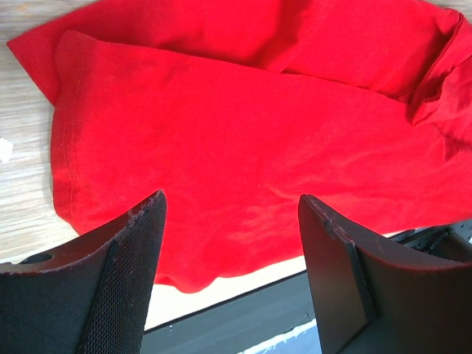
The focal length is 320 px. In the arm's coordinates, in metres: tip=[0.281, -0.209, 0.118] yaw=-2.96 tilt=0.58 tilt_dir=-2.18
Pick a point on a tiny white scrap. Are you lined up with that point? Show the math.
Tiny white scrap: at (3, 150)
Going straight down, the gripper lands at: (181, 132)
Offset right in the picture: about -0.107 m
Offset up in the picture: about -0.001 m
Picture right, in the arm's axes = (cos(yaw), sin(yaw)) = (cos(-2.96), sin(-2.96)) = (-0.984, -0.181)
Picture up, in the arm's axes = (-sin(yaw), cos(yaw)) = (0.181, -0.984)
Move = offset right * picture right + offset up * picture up = -0.107 * (-0.984, -0.181) + (-0.001) * (0.181, -0.984) = (0.105, 0.020) m
New position = tip + move = (0.281, -0.209) + (0.105, 0.020) = (0.386, -0.189) m
Distance to move = sqrt(0.105^2 + 0.020^2) = 0.107 m
Lined up (within 0.02 m)? 0.107 >= 0.02, so no
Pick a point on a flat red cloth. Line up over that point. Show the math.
Flat red cloth: at (249, 125)
Going straight down, the gripper lands at: (181, 132)
Offset right in the picture: about 0.055 m
Offset up in the picture: about -0.006 m (as if seen from straight overhead; perspective puts the point's pixel above the landing spot)
Picture right, in the arm's axes = (cos(yaw), sin(yaw)) = (cos(-2.96), sin(-2.96)) = (-0.984, -0.181)
Picture up, in the arm's axes = (-sin(yaw), cos(yaw)) = (0.181, -0.984)
Move = offset right * picture right + offset up * picture up = 0.055 * (-0.984, -0.181) + (-0.006) * (0.181, -0.984) = (-0.055, -0.004) m
New position = tip + move = (0.281, -0.209) + (-0.055, -0.004) = (0.226, -0.213) m
Distance to move = sqrt((-0.055)^2 + (-0.004)^2) = 0.055 m
Lined up to begin with (within 0.02 m)? 0.055 >= 0.02, so no
